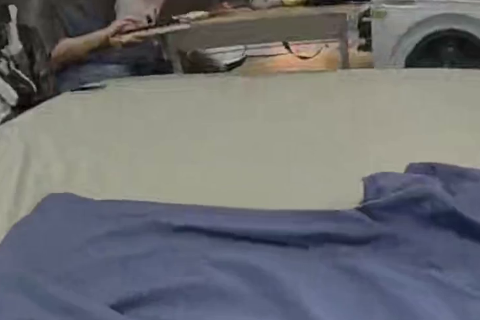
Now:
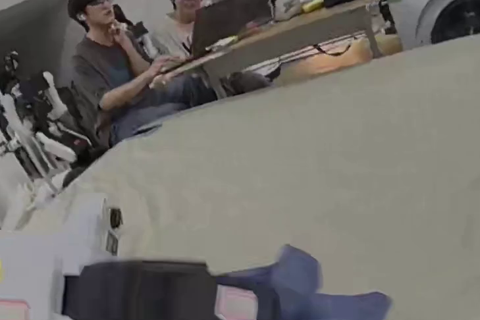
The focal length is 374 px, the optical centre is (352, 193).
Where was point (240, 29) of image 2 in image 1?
[213, 6]
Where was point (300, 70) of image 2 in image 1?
[263, 65]
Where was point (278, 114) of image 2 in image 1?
[232, 102]
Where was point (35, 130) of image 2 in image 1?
out of view
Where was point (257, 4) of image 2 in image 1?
out of view
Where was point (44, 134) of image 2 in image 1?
out of view
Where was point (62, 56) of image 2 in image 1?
out of view
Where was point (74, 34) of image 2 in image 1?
out of view
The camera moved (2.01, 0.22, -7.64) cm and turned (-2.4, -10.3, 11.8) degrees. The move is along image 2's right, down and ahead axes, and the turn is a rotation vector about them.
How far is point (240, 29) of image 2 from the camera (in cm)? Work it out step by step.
In image 1: (213, 6)
Lens distortion: too large to triangulate
Depth ≈ 147.5 cm
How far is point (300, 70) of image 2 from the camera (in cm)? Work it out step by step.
In image 1: (263, 65)
Lens distortion: too large to triangulate
Depth ≈ 185.4 cm
